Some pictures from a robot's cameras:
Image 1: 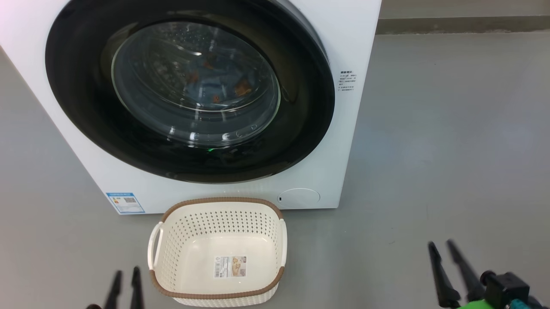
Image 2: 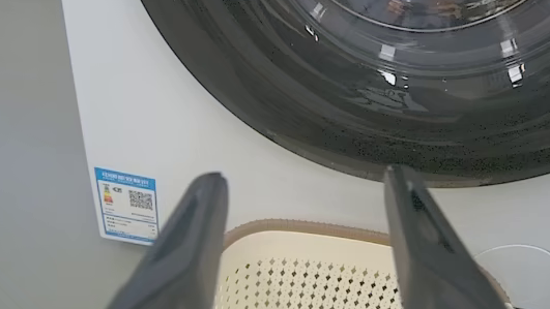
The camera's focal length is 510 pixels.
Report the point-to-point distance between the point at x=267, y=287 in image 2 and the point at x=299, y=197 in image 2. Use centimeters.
10.5cm.
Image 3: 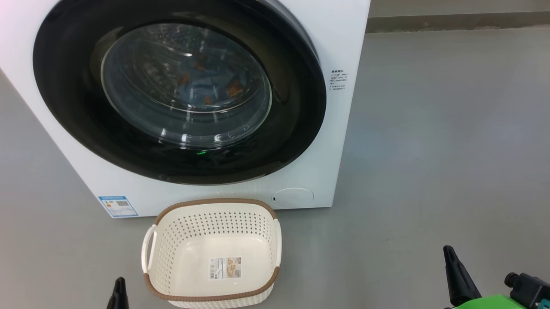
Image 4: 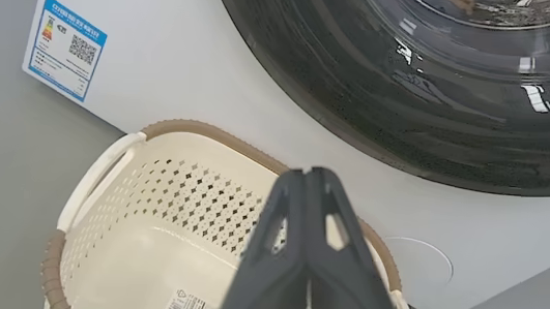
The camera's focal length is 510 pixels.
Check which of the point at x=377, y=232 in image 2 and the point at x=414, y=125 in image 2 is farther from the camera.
The point at x=377, y=232 in image 2.
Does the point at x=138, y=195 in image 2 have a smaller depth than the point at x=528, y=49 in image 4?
No.
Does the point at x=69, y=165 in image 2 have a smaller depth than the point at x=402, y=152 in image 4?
No.
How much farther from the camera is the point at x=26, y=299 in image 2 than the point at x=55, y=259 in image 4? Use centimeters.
22.5cm.
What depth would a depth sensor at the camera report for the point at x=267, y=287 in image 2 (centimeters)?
55.8cm.
